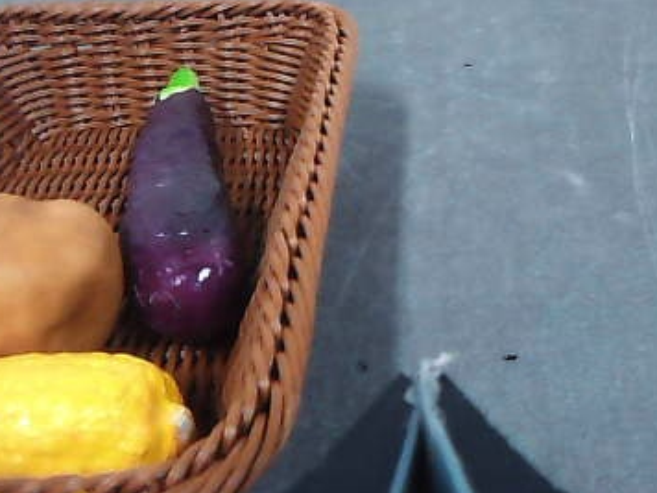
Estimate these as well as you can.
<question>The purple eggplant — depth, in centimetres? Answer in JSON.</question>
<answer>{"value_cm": 25.8}</answer>
